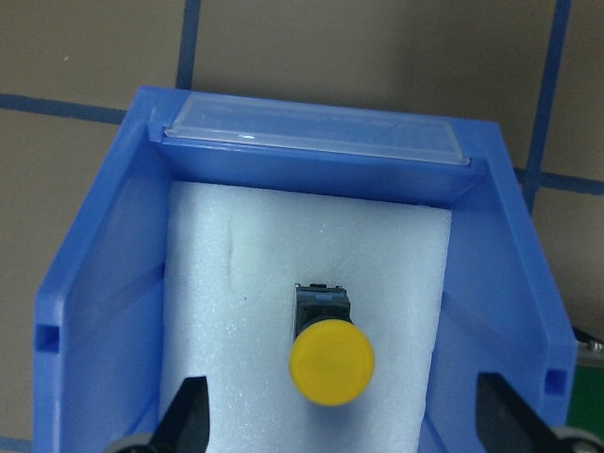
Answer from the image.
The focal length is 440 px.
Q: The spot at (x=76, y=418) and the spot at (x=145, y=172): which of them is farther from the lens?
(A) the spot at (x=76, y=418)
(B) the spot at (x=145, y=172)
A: (B)
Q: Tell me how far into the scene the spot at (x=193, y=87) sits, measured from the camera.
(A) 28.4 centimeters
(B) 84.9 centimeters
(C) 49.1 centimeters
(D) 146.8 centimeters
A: (A)
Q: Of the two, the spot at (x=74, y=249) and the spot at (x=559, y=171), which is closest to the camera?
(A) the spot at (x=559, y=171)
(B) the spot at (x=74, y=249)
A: (B)
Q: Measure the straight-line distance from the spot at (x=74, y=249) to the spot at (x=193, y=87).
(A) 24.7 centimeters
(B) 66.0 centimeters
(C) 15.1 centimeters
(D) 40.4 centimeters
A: (C)
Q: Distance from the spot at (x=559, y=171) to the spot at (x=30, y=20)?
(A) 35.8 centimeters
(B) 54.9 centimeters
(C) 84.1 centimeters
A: (A)
